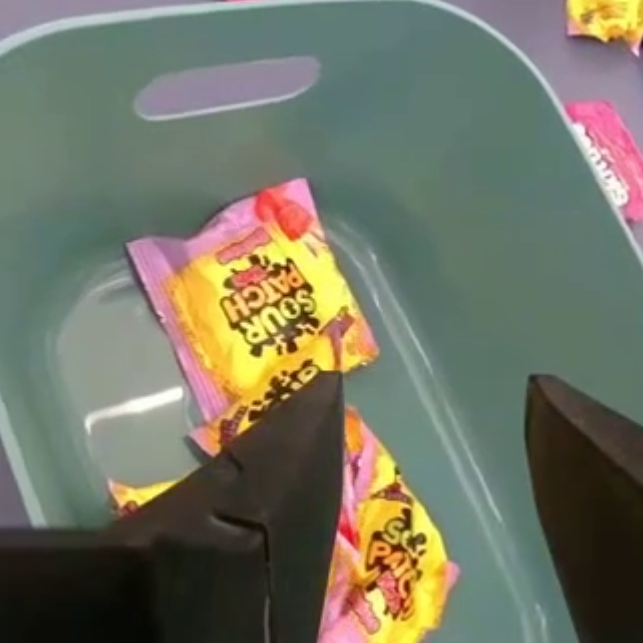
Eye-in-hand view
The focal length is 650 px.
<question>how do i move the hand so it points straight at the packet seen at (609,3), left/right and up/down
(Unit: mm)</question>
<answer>145 right, 81 up</answer>
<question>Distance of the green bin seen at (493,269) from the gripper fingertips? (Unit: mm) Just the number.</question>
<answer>155</answer>
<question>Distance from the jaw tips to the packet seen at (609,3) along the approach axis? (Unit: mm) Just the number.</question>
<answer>387</answer>
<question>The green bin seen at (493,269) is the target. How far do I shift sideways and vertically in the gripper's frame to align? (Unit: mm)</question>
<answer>33 right, 30 down</answer>
